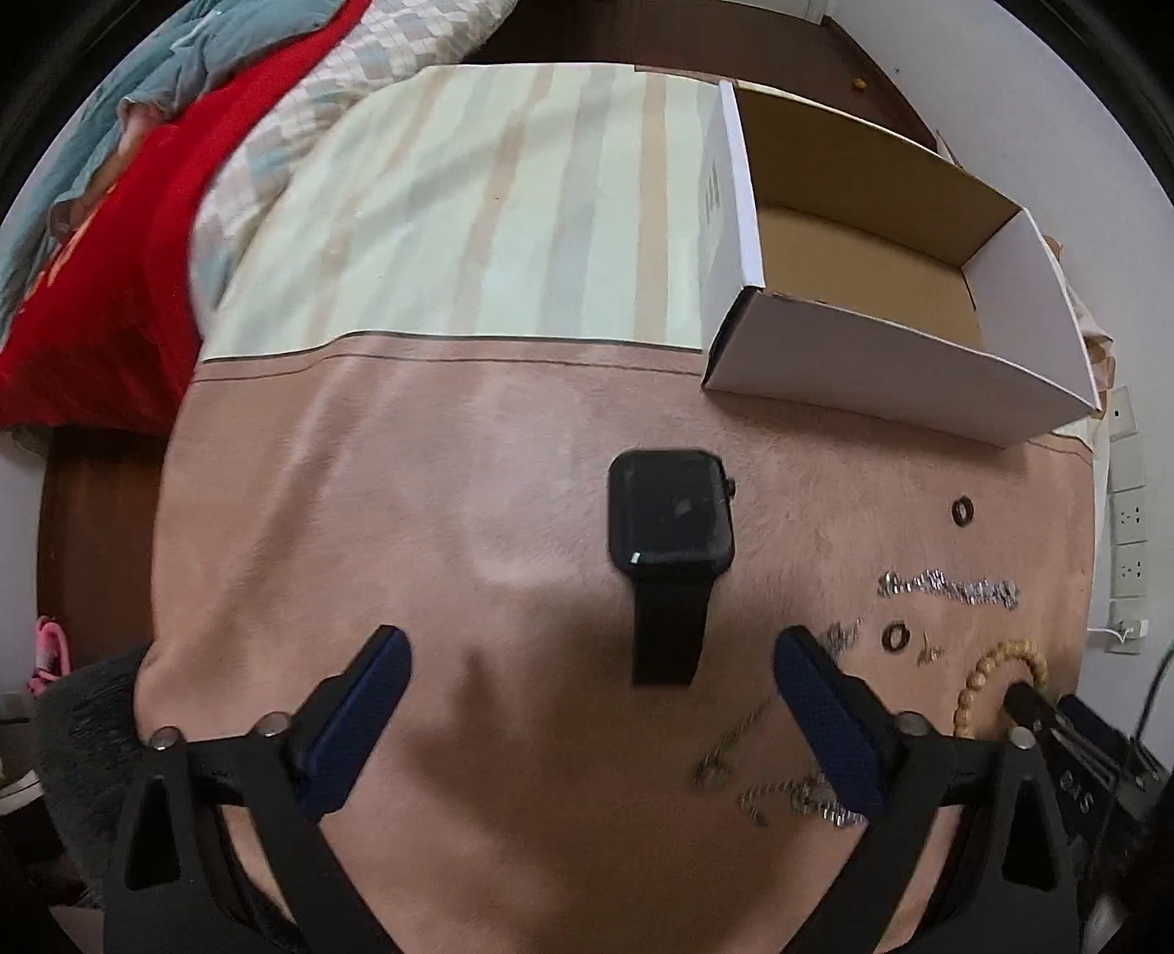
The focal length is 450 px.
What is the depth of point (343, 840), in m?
0.14
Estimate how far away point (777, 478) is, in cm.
16.0
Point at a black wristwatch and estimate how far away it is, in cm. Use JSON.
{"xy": [670, 528], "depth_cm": 11.3}
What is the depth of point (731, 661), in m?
0.15
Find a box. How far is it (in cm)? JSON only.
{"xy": [870, 279], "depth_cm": 17.4}
